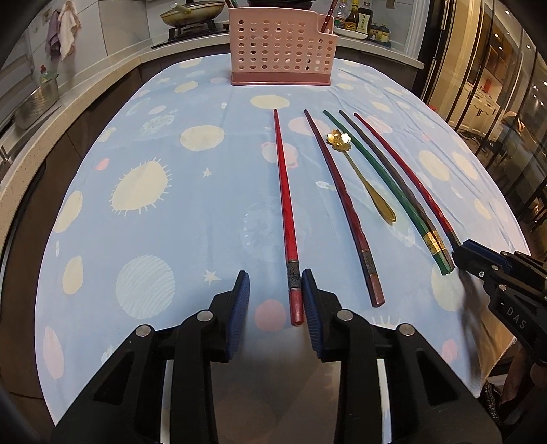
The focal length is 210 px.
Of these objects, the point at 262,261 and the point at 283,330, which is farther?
the point at 262,261

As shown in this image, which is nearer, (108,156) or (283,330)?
(283,330)

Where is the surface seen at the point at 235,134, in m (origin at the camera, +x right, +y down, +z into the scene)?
(-0.041, -0.093, 0.209)

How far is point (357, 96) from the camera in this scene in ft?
0.989

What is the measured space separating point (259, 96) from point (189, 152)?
152 mm

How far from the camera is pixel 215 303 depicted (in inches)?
3.44

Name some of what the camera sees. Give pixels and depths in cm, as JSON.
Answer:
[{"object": "planet-print tablecloth", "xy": [164, 204], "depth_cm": 15.6}, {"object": "gold flower-handled spoon", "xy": [365, 178], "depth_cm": 18.2}, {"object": "pink perforated utensil holder", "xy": [280, 47], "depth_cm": 25.3}, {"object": "dark red chopstick", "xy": [347, 205], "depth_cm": 15.9}]

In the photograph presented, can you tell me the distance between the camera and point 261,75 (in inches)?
11.60

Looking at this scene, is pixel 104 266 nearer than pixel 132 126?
Yes

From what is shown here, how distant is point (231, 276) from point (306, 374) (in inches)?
2.98

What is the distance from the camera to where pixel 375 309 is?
116 millimetres

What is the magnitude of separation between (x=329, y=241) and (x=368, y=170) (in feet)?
0.310

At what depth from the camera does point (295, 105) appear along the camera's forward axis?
0.257 meters

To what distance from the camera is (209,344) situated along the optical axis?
6.5cm

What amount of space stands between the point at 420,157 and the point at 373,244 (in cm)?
16.6

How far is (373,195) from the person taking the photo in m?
0.168

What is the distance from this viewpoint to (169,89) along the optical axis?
1.009 feet

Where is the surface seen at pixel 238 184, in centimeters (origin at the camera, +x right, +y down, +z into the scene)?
(-2.9, -3.1, 16.9)
